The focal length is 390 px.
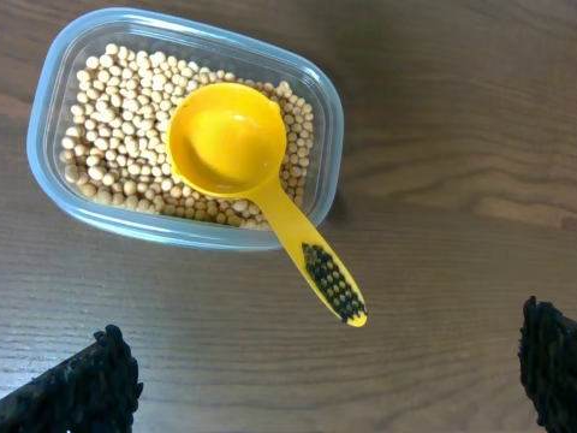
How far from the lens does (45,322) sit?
0.823ft

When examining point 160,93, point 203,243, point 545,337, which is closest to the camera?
point 545,337

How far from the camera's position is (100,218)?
198 mm

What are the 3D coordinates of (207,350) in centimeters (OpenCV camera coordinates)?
(-5.5, 9.2, 27.1)

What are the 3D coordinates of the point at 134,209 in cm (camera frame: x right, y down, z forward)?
(-8.4, -0.4, 21.8)

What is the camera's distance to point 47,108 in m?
0.198

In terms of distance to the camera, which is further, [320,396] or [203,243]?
[320,396]

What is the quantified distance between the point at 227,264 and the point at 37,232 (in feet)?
0.395

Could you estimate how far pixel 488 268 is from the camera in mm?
334

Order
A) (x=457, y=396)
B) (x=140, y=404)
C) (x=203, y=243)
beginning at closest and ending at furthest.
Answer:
(x=203, y=243) < (x=140, y=404) < (x=457, y=396)

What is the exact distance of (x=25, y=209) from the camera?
254 millimetres

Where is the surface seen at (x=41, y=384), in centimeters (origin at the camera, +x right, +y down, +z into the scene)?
(-4.5, 3.0, 7.3)

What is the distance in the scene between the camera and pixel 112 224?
20.1 centimetres

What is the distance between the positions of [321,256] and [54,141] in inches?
5.83

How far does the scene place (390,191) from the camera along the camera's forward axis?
0.317m

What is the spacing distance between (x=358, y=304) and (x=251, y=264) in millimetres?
97

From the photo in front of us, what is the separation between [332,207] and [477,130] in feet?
0.534

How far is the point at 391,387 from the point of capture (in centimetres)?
29.9

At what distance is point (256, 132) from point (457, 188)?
198mm

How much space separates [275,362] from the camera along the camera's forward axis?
0.280 meters

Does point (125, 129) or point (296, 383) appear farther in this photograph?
point (296, 383)

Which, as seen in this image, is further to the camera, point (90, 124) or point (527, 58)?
point (527, 58)

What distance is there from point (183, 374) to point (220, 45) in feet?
0.689
